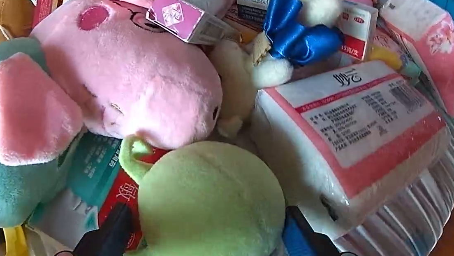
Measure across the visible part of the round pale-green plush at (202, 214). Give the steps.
Real size: about 6.0 cm
Opposite edges: (138, 212), (285, 217)
Size in pixels = sqrt((285 - 138)^2 + (217 - 212)^2) = 147 px
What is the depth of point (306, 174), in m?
0.111
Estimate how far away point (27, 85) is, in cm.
9.2
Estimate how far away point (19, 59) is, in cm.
9.2
